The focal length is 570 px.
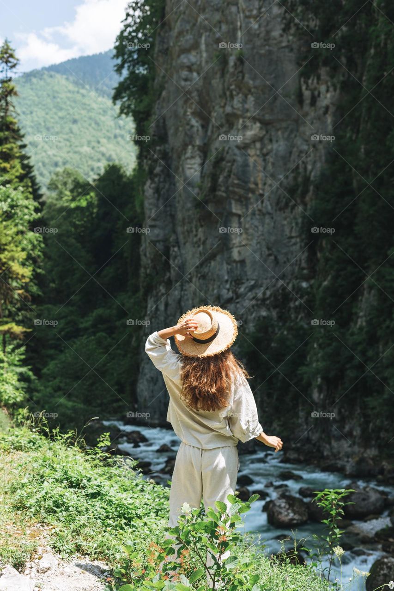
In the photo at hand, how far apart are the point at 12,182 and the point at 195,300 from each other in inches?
395

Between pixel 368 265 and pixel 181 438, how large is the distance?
1499cm

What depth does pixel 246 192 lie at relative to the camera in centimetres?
2469

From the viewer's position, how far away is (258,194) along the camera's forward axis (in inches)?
961

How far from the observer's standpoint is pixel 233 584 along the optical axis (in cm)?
300

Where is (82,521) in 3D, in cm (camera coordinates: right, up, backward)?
(-94, -186, -471)

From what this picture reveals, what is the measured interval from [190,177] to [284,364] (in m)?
11.7

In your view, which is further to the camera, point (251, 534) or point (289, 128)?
point (289, 128)

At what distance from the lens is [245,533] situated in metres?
3.87

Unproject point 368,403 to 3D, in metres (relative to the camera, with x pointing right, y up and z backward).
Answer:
(4.75, -2.98, -15.80)

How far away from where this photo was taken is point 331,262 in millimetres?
19500

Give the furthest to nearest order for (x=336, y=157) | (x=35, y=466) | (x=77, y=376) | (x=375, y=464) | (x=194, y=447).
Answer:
(x=77, y=376), (x=336, y=157), (x=375, y=464), (x=35, y=466), (x=194, y=447)

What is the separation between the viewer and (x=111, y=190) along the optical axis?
42.3 m

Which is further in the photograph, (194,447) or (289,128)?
(289,128)

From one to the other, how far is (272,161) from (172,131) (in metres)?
8.73

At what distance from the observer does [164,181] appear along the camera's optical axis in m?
31.6

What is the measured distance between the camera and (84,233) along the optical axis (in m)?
43.5

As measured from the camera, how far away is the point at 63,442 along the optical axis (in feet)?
24.2

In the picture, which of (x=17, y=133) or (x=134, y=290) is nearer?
(x=17, y=133)

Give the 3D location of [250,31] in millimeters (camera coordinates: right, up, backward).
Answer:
(2274, 11205, -24250)

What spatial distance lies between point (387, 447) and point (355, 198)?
329 inches

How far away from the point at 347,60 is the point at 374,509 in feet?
51.0

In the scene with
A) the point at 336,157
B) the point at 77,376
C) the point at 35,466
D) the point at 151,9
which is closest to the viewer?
the point at 35,466
